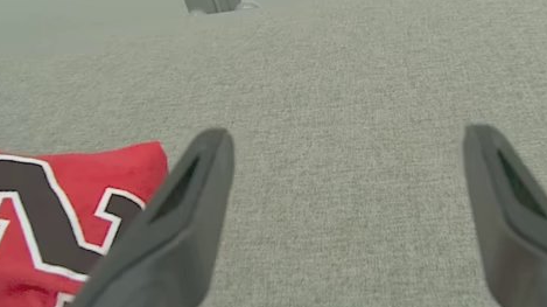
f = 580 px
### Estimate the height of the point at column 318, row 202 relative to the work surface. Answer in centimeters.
0.0

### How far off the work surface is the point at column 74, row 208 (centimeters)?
3.6

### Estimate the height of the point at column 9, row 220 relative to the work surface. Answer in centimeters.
4.1

